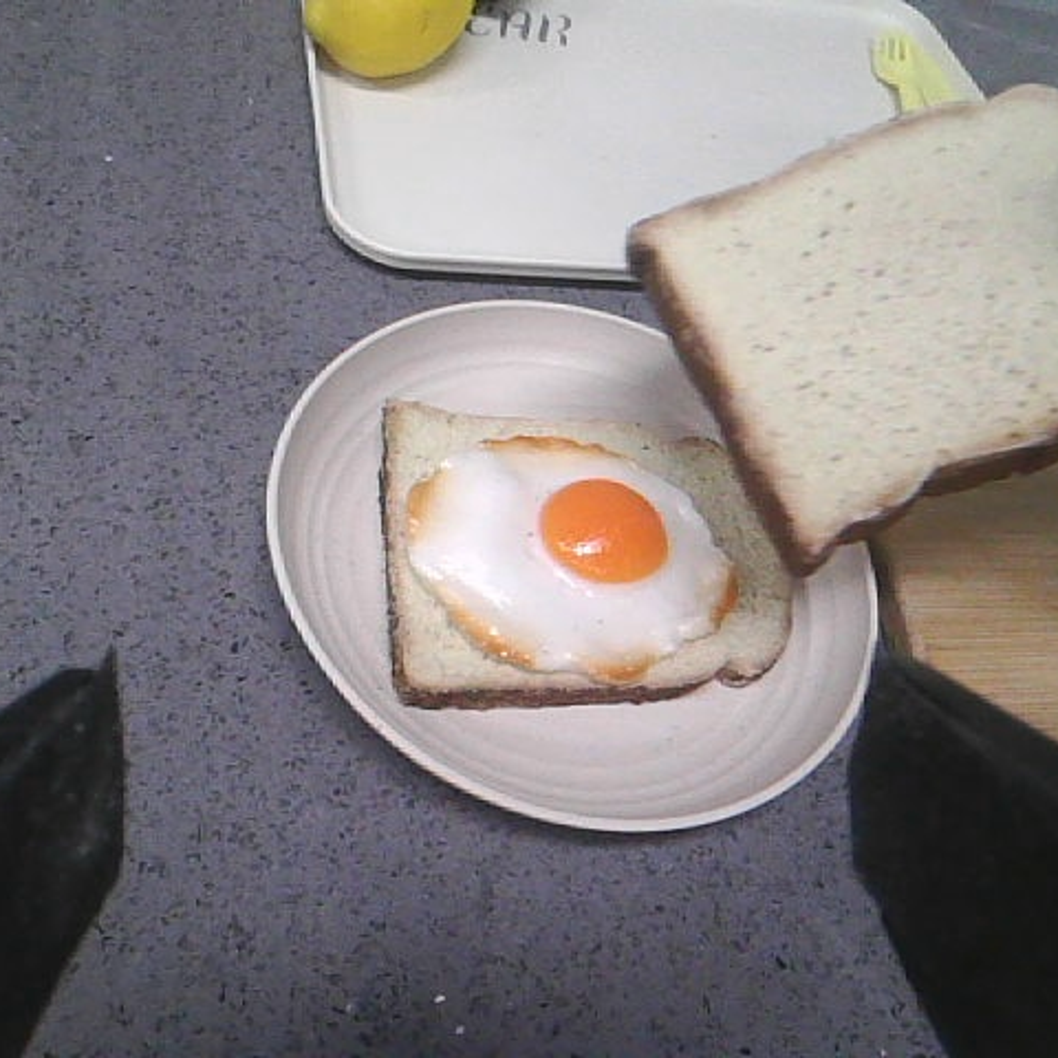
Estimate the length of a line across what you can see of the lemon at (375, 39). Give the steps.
True span ≈ 6.4 cm
Endpoints: (316, 39), (455, 39)
Apparent span = 455 − 316 = 139 px
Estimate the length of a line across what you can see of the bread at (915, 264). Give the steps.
True span ≈ 10.3 cm
Endpoints: (857, 134), (1008, 472)
Apparent span = √((1008 − 857)² + (472 − 134)²) = 370 px
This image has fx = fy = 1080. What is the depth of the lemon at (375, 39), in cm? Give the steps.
Distance = focal length × true span / apparent span = 1080 × 6.4 / 139 = 49.7 cm
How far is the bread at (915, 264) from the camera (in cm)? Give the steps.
Distance = focal length × true span / apparent span = 1080 × 10.3 / 370 = 30.1 cm
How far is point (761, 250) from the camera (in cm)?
29.6
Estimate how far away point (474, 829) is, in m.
0.302
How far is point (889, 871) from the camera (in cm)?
9.5
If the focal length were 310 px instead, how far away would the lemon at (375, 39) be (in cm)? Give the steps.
Distance = focal length × true span / apparent span = 310 × 6.4 / 139 = 14.3 cm
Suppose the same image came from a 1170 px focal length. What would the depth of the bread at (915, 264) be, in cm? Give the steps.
Distance = focal length × true span / apparent span = 1170 × 10.3 / 370 = 32.6 cm
